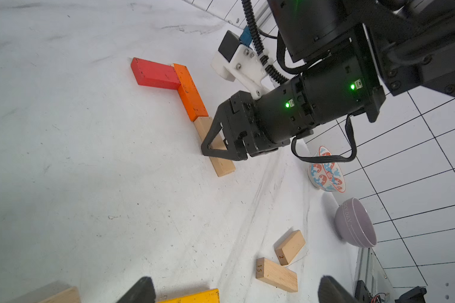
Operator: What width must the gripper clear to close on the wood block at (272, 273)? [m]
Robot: ~0.028 m.
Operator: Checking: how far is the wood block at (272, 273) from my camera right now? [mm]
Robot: ~277 mm.
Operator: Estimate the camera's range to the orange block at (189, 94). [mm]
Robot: ~304 mm.
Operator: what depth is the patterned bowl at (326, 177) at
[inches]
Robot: ~18.7 in.
